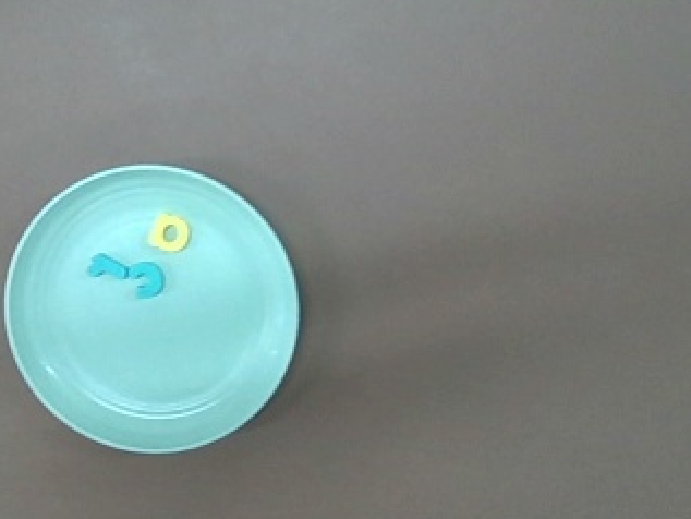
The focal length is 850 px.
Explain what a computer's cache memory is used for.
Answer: Cache memory keeps frequently used data close to the processor so it can be accessed quickly.
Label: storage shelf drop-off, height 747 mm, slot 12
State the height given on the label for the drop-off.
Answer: The height given for the drop-off is 747 mm.
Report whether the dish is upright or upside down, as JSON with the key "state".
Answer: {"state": "upright"}
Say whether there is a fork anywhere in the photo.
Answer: No, there is no fork in the photo.
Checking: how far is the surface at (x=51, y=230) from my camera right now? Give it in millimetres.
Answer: It's about 549mm away.
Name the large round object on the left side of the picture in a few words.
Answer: A light teal plate
